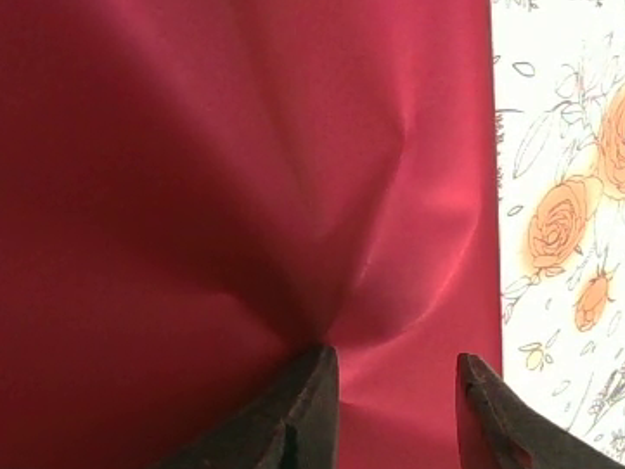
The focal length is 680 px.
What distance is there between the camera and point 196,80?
4.57 inches

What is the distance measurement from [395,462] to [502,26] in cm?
11.3

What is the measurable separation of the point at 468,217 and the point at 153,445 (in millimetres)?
88

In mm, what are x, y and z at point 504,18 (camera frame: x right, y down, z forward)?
(46, -51, 160)

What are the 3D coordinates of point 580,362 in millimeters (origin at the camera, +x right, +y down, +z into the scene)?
(93, 44, 223)

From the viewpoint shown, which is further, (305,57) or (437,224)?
(437,224)

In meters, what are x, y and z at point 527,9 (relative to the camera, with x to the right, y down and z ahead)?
(0.052, -0.055, 0.163)

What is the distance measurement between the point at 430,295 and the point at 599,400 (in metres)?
0.119

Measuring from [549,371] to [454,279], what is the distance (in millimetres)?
72

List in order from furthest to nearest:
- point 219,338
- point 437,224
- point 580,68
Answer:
1. point 580,68
2. point 437,224
3. point 219,338

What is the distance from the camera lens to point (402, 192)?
14.9 centimetres

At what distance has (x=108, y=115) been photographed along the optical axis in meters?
0.111

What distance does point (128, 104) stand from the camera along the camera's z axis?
4.40 inches

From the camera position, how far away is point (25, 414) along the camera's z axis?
117 mm

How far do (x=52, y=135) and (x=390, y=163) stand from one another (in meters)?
0.067

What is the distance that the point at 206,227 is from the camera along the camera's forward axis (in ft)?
0.410

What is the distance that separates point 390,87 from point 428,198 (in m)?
0.028

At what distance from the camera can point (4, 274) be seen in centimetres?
11.0

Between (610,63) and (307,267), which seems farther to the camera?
(610,63)

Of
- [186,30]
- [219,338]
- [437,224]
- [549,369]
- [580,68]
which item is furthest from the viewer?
[549,369]

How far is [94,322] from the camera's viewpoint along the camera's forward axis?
0.119 meters

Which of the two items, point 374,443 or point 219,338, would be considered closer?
point 219,338

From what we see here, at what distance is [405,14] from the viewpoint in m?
0.138
